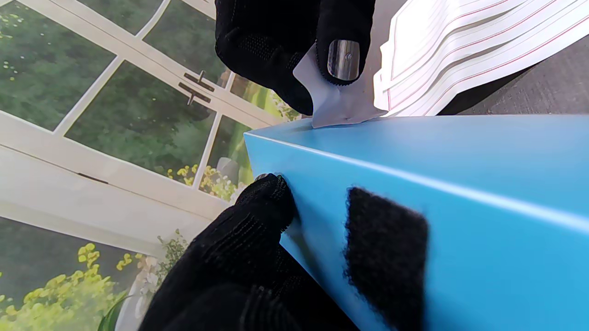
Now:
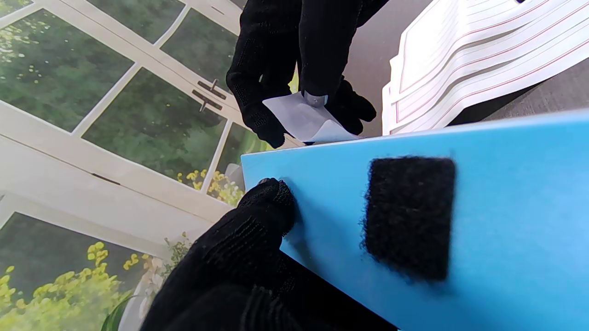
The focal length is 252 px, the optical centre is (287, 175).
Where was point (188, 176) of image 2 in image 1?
[179, 172]
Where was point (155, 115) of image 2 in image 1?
[141, 110]
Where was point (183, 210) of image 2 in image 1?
[176, 207]
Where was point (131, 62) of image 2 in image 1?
[113, 55]
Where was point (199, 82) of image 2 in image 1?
[185, 74]
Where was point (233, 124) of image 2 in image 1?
[223, 117]
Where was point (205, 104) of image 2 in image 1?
[193, 96]
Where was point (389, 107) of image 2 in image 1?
[381, 94]
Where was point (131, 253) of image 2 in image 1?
[124, 253]
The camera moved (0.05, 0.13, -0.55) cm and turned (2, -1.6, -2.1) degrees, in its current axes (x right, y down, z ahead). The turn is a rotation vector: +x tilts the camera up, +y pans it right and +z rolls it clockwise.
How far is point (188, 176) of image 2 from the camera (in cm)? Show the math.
Same point in image 1: (179, 172)
Lens distortion: small
With the camera's turn undone = (179, 172) rotated by (-2, 1.6, 2.1) degrees = (187, 177)
Shift in x = 187 - 188 = -1 px, too small to triangulate
Estimated depth ~ 46.6 cm
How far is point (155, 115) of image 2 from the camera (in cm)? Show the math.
Same point in image 1: (141, 110)
Lens distortion: small
With the camera's turn undone = (141, 110) rotated by (-2, 1.6, 2.1) degrees = (154, 115)
Shift in x = 154 - 155 = -1 px, too small to triangulate
Estimated depth ~ 47.6 cm
